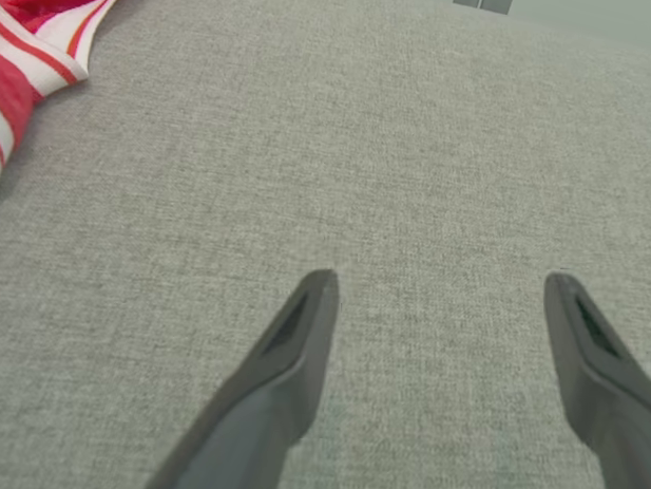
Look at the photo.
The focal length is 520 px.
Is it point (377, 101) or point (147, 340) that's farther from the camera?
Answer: It would be point (377, 101).
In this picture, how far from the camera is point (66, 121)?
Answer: That's 203 mm.
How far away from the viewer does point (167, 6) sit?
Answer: 277 mm or so.
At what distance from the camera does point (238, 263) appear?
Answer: Maybe 164 mm.
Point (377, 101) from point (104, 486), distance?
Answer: Estimated: 175 mm.
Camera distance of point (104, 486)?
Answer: About 123 mm.
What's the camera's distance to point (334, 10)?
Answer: About 302 mm from the camera.
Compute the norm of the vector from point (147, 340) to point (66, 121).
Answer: Just about 100 mm.
